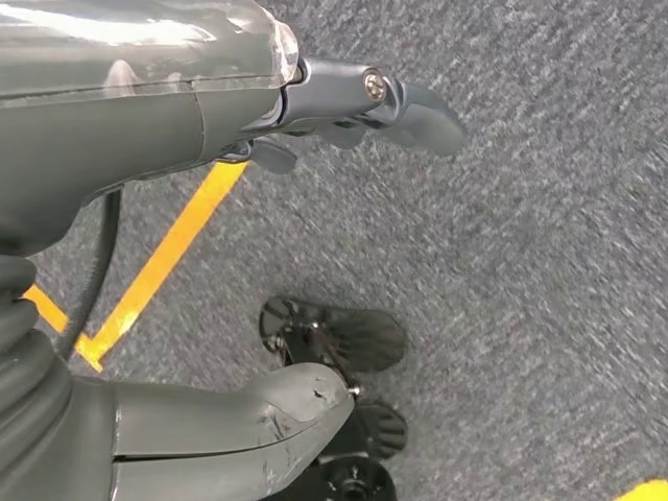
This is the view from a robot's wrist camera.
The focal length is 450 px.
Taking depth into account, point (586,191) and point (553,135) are 3.1 centimeters apart.
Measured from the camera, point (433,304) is 24.1 centimeters away.
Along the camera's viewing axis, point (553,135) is 20.8 centimeters out.
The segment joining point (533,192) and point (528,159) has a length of 1.6 centimeters.
